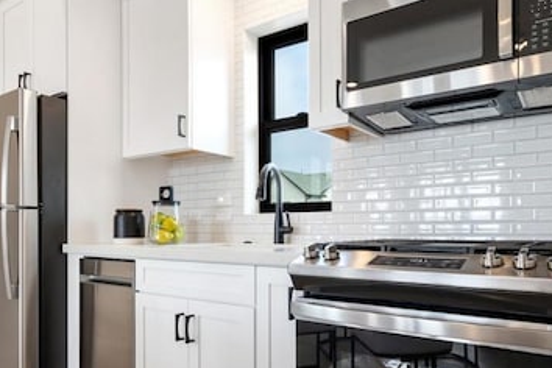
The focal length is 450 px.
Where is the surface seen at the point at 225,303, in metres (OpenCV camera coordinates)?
(-0.19, 0.47, 1.78)

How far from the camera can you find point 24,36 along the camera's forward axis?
3109 mm

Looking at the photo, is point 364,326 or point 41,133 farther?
point 41,133

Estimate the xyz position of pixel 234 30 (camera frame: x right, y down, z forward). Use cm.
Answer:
(-23, -92, 288)

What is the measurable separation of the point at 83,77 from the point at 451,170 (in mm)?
2114

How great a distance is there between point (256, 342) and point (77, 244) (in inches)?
54.8

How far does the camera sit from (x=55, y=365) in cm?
250

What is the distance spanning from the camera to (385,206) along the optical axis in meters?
2.09

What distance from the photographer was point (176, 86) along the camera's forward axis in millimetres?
2651

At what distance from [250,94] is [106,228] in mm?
1169

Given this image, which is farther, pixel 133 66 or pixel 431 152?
pixel 133 66

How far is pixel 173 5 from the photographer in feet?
8.92

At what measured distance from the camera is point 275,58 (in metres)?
2.86

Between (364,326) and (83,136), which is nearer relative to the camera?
(364,326)

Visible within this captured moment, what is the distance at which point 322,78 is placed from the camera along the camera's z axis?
1.94 m

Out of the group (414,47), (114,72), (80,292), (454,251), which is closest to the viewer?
(454,251)

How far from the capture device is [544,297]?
100cm

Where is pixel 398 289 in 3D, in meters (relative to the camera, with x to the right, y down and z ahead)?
(0.35, 0.30, 1.24)

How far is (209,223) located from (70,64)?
1.17 metres

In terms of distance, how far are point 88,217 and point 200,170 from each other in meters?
0.70

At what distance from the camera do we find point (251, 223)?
8.76 feet

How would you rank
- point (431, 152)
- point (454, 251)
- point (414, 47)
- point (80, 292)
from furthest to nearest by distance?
point (80, 292)
point (431, 152)
point (414, 47)
point (454, 251)

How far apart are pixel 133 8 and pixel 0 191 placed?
4.28 feet
